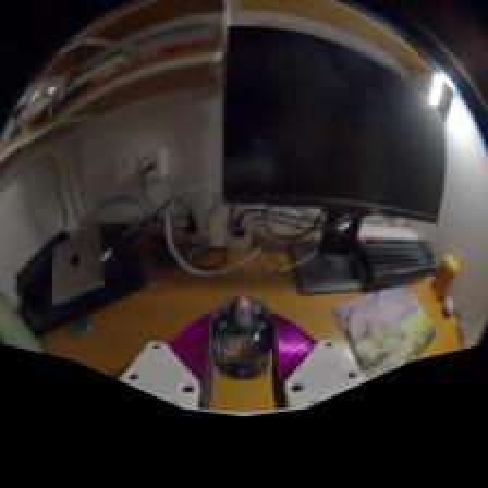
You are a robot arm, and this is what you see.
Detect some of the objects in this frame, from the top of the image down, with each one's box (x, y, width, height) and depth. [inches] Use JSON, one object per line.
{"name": "white cable", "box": [166, 187, 102, 90], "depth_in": 12.9}
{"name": "white power strip", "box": [224, 229, 29, 22], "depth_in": 19.6}
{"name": "black keyboard", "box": [359, 237, 79, 48], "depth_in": 14.5}

